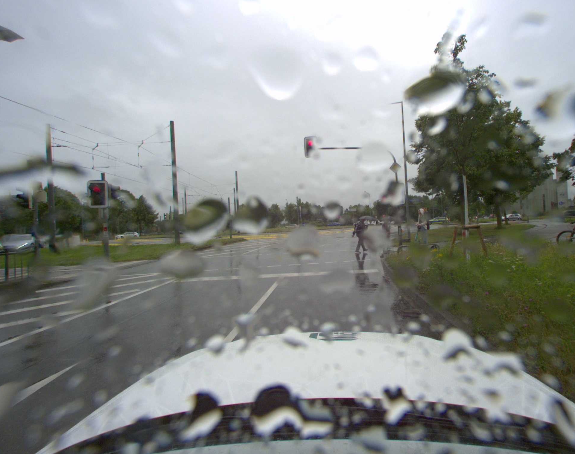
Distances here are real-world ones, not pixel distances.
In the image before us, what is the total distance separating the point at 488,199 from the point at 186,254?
27.5 m

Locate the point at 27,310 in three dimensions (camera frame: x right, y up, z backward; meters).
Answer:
(-4.78, -1.54, -6.25)

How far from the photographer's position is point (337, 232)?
35644 mm

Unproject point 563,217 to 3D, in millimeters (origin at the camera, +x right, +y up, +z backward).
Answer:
(41941, 1346, -38387)

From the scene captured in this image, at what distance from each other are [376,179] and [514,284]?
33.6 ft

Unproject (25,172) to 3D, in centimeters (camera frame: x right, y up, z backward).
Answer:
(-931, 195, -1199)

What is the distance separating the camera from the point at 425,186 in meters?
22.0

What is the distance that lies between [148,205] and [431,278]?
89.8 meters

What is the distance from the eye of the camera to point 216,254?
1486 cm

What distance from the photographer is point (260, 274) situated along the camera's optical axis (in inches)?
348

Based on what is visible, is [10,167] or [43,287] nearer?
[43,287]

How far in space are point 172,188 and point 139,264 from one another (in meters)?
9.91

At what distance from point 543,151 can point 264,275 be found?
104 feet

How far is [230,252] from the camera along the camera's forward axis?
15.6m

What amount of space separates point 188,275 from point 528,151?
2885 centimetres

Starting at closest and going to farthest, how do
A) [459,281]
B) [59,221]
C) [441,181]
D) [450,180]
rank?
[459,281], [450,180], [441,181], [59,221]

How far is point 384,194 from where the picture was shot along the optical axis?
13505 mm

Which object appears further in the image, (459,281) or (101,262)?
(101,262)

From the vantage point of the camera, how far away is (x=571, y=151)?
36.4 m

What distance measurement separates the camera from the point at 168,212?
41.1m

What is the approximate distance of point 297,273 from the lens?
8.54 metres

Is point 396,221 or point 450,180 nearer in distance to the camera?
point 396,221

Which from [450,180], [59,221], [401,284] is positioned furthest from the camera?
[59,221]
